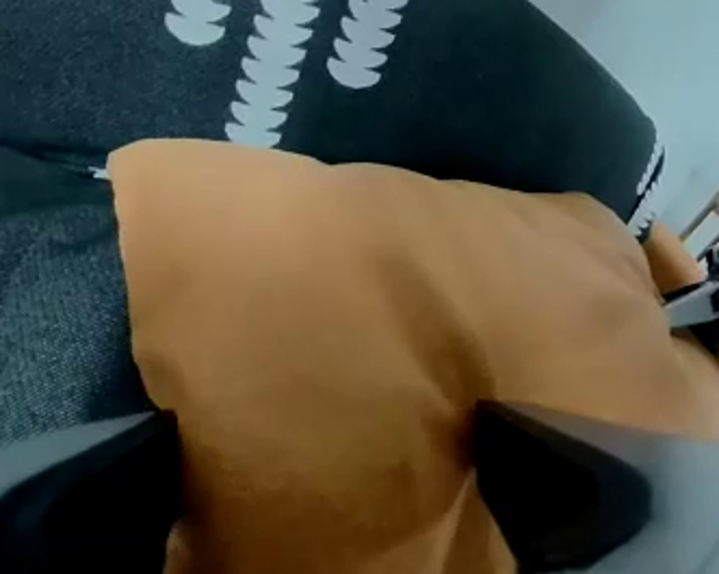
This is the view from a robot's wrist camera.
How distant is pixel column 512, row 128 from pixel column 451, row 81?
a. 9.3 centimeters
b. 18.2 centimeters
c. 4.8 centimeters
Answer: a
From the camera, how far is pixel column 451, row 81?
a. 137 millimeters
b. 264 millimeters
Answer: b
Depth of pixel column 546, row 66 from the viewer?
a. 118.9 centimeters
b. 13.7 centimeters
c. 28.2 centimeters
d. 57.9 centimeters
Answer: c
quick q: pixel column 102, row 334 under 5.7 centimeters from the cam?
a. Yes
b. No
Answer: b
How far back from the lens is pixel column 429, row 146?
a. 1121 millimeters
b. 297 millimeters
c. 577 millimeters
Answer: b
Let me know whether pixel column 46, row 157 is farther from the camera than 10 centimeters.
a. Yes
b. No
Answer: a
